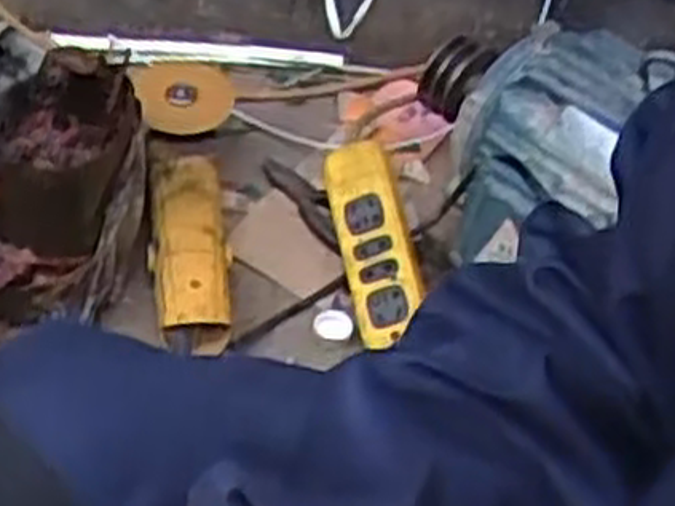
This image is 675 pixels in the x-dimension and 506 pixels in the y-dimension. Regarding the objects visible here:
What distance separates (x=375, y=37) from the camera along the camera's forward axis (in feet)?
3.904

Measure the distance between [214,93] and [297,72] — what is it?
10.0 centimetres

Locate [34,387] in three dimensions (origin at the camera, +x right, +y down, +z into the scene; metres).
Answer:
(-0.122, 0.054, 0.470)

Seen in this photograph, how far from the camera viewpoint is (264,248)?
41.81 inches

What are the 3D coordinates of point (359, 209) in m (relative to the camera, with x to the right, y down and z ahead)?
(0.018, -0.037, 1.022)

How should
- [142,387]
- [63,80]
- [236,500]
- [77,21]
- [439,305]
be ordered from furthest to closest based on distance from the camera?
1. [77,21]
2. [63,80]
3. [142,387]
4. [439,305]
5. [236,500]

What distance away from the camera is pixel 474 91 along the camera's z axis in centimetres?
101.3

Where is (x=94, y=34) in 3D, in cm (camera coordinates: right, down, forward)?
(-26.8, -24.2, 129.4)

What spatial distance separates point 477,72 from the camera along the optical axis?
3.422ft

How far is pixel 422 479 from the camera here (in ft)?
1.207

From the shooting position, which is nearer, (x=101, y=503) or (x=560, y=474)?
(x=560, y=474)

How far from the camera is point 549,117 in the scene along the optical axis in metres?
0.958

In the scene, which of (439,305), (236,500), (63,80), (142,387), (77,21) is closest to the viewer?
(236,500)

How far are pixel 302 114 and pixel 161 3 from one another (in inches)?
7.68

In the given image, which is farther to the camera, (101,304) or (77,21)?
(77,21)

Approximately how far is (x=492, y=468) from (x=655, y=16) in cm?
88.3

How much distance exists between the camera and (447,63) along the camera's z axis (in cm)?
106.1

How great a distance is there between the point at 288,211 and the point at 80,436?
2.085ft

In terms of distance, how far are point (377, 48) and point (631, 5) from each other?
0.241m

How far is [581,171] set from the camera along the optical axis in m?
0.921

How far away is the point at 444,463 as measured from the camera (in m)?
0.373

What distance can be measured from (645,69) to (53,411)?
623 mm

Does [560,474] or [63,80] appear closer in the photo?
[560,474]
